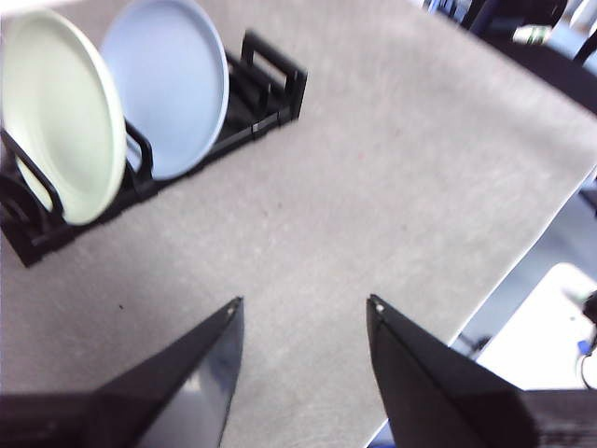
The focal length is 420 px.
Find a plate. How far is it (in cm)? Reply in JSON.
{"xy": [61, 103], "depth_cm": 43.4}
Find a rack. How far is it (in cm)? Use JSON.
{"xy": [264, 102], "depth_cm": 56.6}
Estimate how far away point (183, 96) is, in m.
0.491
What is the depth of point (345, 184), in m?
0.576
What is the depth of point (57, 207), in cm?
42.6
